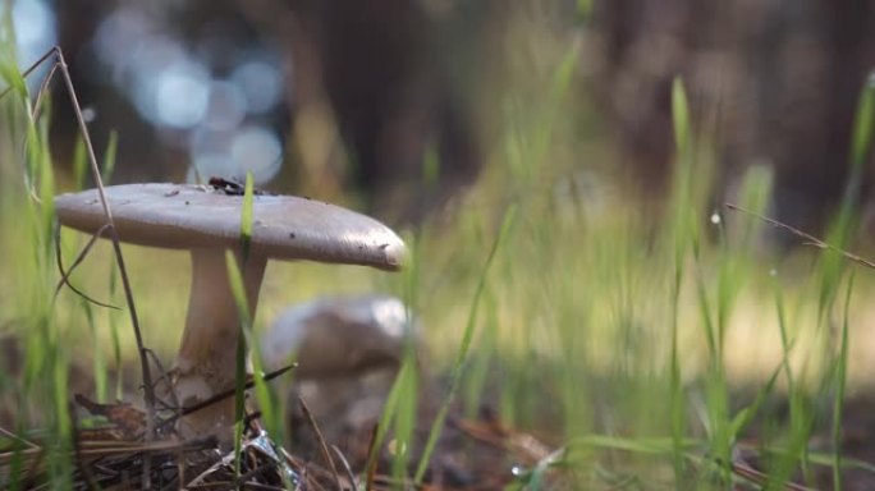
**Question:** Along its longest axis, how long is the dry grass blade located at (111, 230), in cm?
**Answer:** 11 cm

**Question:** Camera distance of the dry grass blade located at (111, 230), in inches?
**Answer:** 14 in

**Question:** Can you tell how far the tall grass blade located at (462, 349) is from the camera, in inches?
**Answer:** 15 in

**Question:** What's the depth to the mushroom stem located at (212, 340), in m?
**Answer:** 0.43 m

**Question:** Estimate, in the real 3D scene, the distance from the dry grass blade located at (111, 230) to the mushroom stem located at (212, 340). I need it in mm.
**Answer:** 78 mm

